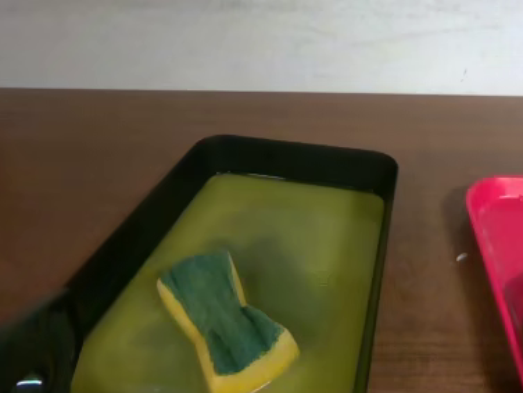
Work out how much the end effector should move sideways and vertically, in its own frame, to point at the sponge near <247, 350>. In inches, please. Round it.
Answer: left 1 and down 6
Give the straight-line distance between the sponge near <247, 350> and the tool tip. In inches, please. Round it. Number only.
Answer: 7
